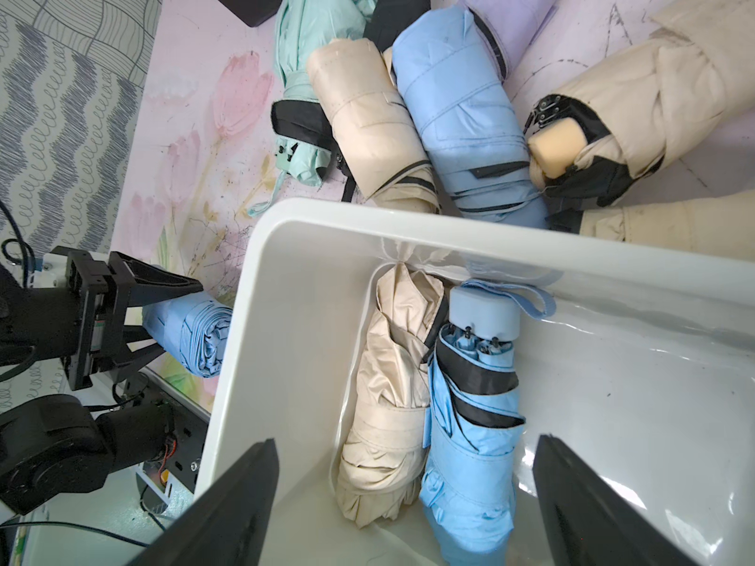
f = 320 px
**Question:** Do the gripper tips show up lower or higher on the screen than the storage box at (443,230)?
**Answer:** The gripper tips are lower in the photo.

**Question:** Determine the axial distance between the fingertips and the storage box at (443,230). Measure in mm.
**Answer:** 56 millimetres along the approach axis.

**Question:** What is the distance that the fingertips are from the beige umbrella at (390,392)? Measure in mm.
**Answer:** I'd put it at 129 millimetres.

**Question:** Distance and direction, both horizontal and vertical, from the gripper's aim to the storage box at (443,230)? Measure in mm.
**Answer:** That's 15 millimetres right and 48 millimetres up.

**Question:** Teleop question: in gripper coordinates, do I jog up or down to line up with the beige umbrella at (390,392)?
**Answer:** It's down in the gripper's frame.

